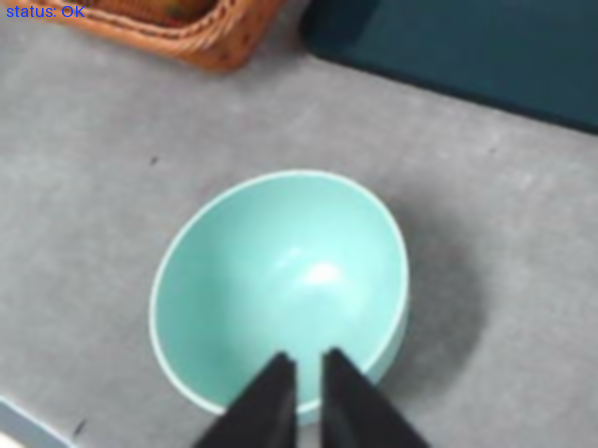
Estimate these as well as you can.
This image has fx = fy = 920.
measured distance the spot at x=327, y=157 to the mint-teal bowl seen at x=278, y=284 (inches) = 3.2
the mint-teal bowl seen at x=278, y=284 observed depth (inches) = 18.2
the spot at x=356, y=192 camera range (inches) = 16.6
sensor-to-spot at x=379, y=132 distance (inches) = 19.6
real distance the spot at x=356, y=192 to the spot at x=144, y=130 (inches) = 7.2
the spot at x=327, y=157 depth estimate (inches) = 19.7
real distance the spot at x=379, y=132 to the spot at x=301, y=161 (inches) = 1.8
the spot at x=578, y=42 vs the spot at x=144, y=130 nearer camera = spot at x=578, y=42
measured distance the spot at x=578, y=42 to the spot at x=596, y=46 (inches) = 0.4
